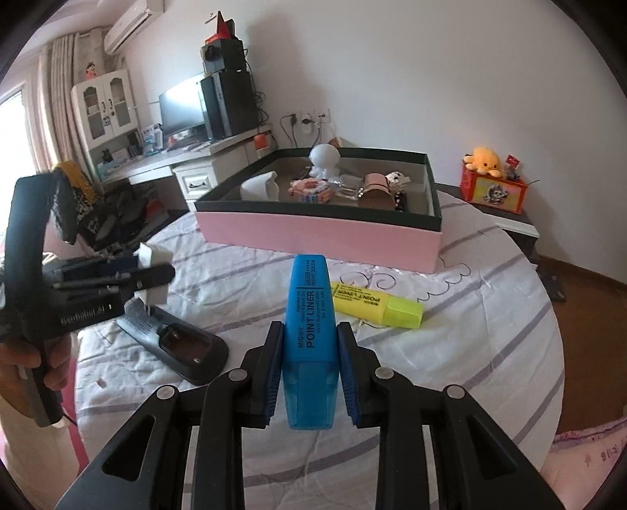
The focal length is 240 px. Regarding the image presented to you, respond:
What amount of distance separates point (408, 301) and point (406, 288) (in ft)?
0.105

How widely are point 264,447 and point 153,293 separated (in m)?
0.147

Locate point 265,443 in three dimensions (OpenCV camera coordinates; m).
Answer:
(-0.026, 0.105, 0.117)

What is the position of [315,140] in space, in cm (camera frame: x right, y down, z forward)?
(4.0, -72.3, 122.7)

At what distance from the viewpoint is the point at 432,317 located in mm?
171

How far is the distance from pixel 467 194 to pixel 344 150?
0.882 metres

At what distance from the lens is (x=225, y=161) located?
100.3cm

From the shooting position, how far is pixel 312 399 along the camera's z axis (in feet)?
0.295

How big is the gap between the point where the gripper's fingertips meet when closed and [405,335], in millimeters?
79

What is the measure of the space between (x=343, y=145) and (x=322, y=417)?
134.9 cm

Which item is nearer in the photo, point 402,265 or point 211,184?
point 402,265

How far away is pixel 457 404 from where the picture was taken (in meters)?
0.055

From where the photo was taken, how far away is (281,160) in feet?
1.407

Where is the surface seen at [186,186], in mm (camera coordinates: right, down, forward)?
(-631, -424, 1085)

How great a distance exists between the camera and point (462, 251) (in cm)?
22.2

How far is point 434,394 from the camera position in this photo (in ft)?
0.213

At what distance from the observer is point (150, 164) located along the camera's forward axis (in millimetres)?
1101

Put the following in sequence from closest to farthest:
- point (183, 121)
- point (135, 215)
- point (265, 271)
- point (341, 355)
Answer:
point (341, 355) < point (265, 271) < point (183, 121) < point (135, 215)

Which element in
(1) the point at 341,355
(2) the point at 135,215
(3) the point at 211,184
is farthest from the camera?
(2) the point at 135,215

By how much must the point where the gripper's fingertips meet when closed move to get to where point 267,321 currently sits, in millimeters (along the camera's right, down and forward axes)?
(-35, 6, 63)

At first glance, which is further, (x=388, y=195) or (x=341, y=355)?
(x=388, y=195)

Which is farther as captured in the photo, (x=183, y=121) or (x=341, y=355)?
(x=183, y=121)

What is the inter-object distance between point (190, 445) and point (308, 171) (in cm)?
40.9

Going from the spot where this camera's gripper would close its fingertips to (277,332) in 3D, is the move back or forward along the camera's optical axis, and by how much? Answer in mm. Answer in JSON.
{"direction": "back", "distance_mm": 28}

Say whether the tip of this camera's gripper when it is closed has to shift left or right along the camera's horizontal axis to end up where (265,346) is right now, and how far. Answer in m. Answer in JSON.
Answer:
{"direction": "left", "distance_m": 0.018}

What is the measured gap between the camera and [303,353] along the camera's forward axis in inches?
3.83

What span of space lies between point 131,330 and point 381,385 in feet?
0.748
